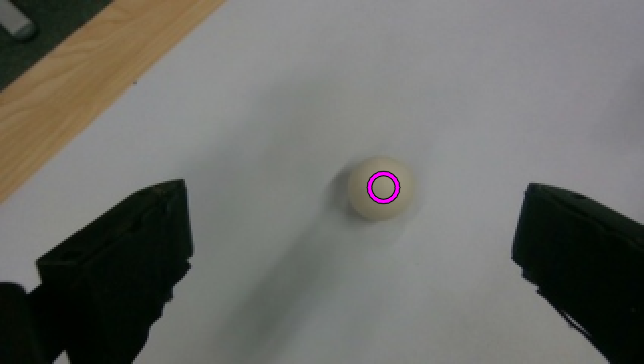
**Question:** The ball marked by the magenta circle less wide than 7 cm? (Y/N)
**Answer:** Y

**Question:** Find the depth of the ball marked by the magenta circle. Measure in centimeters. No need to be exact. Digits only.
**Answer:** 19

